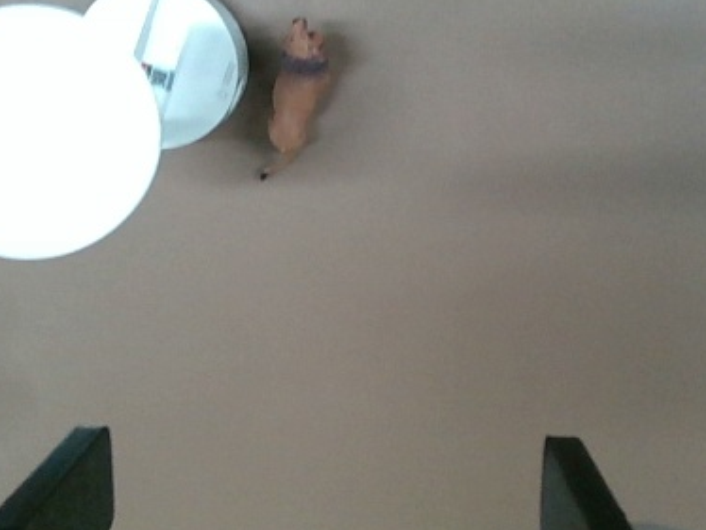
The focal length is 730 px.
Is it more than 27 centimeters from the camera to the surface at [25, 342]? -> yes
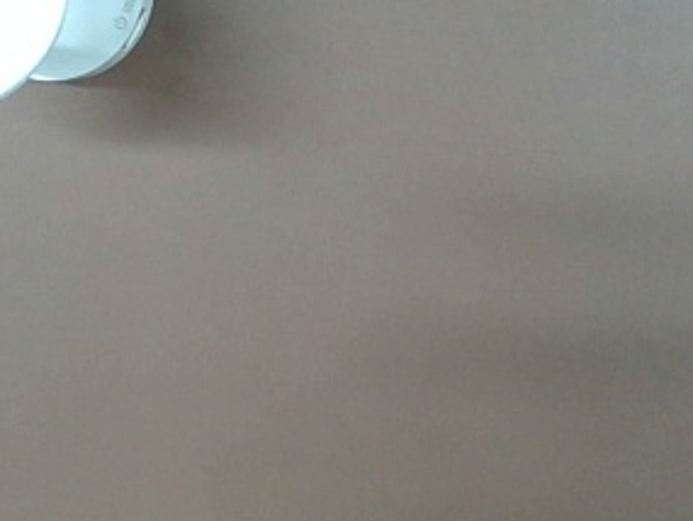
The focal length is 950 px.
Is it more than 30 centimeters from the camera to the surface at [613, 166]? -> yes
